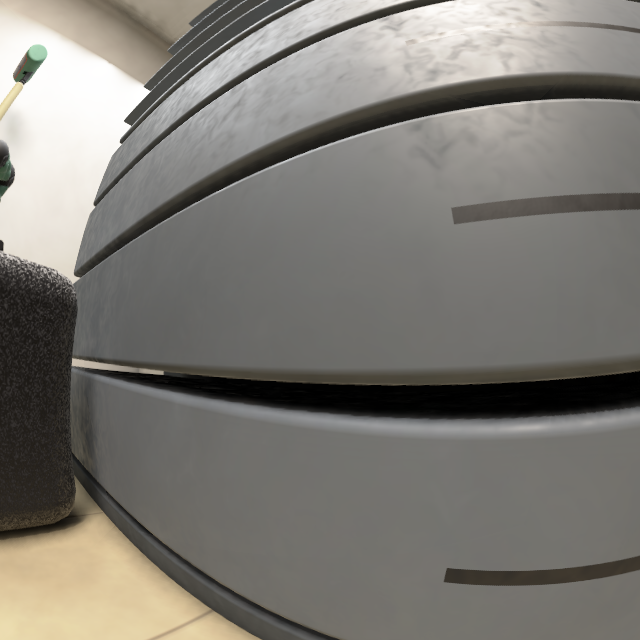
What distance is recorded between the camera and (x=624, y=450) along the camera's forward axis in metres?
0.10

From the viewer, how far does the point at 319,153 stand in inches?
10.53

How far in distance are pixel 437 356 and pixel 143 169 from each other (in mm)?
689

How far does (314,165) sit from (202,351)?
0.22 meters

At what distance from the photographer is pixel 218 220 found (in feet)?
1.08

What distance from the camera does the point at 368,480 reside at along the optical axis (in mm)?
190

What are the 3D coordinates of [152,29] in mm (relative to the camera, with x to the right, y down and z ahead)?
(-1277, -2214, 1265)

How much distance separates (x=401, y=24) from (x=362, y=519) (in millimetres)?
542

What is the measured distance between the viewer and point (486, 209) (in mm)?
180

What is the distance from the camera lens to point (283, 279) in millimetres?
259

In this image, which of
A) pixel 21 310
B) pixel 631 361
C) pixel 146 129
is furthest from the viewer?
pixel 146 129

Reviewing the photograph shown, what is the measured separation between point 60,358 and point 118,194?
456 mm

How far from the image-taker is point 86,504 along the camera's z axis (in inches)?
16.69

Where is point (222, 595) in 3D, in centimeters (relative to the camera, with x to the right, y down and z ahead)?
(-11.5, 32.4, 23.6)

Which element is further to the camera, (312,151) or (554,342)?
(312,151)

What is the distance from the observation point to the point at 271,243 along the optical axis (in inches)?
10.84

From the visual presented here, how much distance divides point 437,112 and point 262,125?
217 mm

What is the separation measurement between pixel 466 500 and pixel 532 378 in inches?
3.48

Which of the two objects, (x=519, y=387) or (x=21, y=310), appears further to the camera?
(x=519, y=387)

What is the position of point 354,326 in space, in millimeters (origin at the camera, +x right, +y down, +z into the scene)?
(25, 5, 218)

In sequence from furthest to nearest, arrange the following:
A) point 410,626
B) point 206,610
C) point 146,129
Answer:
point 146,129, point 206,610, point 410,626

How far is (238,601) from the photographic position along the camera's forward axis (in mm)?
228
